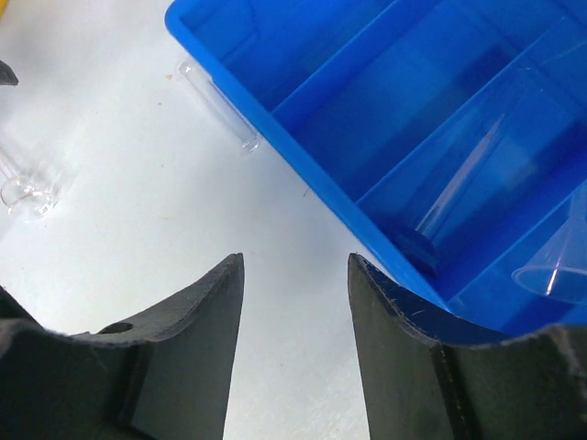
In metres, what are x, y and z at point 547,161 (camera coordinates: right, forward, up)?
(0.191, 0.271, 0.047)

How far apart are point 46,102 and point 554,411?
0.406 m

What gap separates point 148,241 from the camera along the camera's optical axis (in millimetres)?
303

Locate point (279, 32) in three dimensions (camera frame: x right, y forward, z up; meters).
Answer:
(-0.015, 0.300, 0.160)

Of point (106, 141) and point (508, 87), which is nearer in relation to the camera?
point (508, 87)

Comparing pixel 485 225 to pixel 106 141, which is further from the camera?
pixel 106 141

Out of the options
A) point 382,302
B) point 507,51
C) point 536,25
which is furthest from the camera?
point 507,51

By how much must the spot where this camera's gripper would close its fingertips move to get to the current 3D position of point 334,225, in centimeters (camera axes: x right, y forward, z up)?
(3.1, 13.9, 1.5)

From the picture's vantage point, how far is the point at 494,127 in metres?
0.276

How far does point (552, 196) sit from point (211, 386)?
0.797 ft

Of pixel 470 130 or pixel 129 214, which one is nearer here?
pixel 470 130

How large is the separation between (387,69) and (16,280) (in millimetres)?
367

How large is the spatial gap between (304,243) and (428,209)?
101mm

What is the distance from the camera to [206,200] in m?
0.301

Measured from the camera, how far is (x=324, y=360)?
0.922 feet

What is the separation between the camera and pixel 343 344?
0.281m

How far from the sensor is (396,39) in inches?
11.33

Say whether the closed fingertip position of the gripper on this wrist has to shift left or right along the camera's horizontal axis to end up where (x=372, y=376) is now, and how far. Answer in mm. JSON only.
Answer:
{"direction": "right", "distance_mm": 22}

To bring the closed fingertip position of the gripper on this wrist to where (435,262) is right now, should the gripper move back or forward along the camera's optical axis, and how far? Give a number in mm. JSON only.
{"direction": "forward", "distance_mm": 86}

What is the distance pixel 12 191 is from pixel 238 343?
0.247 m

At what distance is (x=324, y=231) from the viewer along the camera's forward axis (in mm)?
289

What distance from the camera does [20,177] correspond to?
0.320 m

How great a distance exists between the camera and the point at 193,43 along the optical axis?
0.739 ft

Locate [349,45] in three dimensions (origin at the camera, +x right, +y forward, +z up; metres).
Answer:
(0.035, 0.238, 0.119)

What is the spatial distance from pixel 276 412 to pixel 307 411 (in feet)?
0.081

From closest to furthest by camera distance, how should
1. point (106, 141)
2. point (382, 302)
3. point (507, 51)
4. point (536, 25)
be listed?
point (382, 302), point (536, 25), point (507, 51), point (106, 141)

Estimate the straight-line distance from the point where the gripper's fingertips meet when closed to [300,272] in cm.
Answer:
14.1
